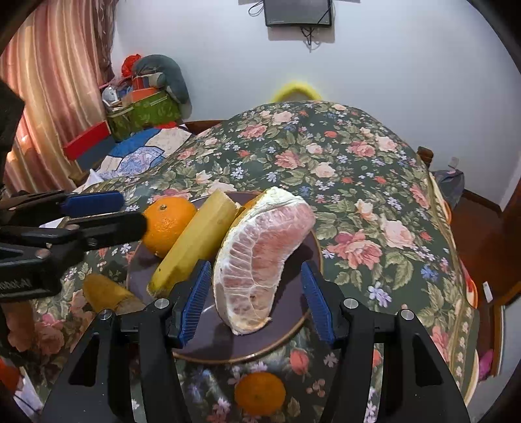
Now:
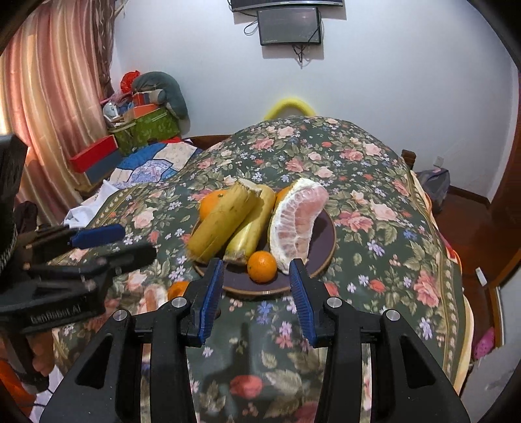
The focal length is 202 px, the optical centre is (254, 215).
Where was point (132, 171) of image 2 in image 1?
[121, 159]
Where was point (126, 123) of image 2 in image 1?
[124, 108]
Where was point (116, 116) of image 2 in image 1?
[115, 101]
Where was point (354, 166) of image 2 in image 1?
[363, 163]
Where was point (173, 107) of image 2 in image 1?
[173, 90]
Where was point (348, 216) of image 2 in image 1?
[348, 239]
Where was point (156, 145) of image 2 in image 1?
[150, 130]
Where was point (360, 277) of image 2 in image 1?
hidden
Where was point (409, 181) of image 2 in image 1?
[429, 188]
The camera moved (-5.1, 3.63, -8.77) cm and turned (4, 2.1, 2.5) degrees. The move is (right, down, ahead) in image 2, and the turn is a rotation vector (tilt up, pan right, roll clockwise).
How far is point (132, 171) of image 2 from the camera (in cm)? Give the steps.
In image 1: (121, 159)
Lens distortion: too large to triangulate
Depth by eye ≈ 83.3 cm
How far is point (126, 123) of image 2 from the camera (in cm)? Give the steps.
In image 1: (124, 108)
Lens distortion: too large to triangulate
Depth by eye ≈ 122.9 cm
